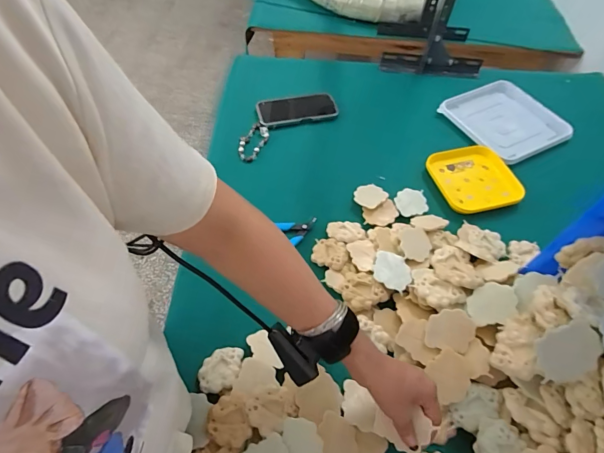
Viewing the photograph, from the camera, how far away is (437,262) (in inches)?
21.70

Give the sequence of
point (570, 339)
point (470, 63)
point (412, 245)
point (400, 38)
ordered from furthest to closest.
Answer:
point (400, 38) → point (470, 63) → point (412, 245) → point (570, 339)

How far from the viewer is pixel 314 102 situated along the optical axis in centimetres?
83.2

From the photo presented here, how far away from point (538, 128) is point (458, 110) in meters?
0.168

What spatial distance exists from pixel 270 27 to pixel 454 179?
0.712 meters

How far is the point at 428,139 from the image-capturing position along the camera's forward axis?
2.506 feet

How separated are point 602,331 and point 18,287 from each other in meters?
0.484

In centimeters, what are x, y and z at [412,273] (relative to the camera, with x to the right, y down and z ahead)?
(16.4, 7.1, 54.4)

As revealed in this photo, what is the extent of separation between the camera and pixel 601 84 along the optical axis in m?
0.876

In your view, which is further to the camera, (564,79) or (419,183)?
(564,79)

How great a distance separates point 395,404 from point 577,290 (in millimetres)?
240

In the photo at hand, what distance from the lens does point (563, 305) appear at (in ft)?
1.302

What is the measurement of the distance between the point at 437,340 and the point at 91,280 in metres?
0.434

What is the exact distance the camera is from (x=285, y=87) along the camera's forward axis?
2.819ft

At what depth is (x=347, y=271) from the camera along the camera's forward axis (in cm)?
56.5

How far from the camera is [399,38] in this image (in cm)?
105.2

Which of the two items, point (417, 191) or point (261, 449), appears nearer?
point (261, 449)

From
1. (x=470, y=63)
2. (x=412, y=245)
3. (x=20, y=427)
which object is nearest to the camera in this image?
(x=20, y=427)

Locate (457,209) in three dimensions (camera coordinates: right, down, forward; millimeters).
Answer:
(281, -29, 666)

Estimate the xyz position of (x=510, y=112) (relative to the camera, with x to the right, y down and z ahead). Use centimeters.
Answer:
(46.3, -25.0, 83.9)

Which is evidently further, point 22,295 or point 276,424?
point 276,424

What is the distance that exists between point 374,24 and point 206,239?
97.0cm

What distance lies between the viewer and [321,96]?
0.842 m
